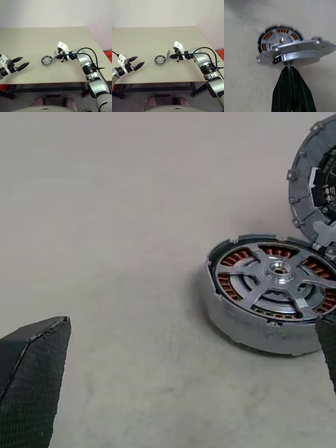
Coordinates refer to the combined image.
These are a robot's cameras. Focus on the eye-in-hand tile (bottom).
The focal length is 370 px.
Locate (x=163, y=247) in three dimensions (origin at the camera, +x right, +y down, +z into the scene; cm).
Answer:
(-0.3, -2.4, 28.1)

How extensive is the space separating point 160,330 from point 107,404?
55mm

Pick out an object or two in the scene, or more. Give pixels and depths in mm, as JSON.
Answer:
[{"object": "spoked rotor", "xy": [279, 270], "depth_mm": 226}]

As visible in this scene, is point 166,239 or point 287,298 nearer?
point 287,298

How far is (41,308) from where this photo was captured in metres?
0.224

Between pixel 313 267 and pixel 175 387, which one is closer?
pixel 175 387

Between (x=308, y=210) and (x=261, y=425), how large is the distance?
15.6 centimetres

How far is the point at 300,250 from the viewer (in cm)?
24.1

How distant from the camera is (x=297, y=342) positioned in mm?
197

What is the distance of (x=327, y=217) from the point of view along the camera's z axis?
25.7 cm

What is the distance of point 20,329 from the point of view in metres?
0.088

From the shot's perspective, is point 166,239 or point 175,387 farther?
point 166,239

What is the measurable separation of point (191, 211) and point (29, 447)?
0.899 feet

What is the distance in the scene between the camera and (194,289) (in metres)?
0.243

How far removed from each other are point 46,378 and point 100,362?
0.377 ft

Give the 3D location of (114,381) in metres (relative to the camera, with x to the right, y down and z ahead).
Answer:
(-0.027, 0.051, 0.185)

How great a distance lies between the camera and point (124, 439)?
160 mm

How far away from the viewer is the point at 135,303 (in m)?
0.231
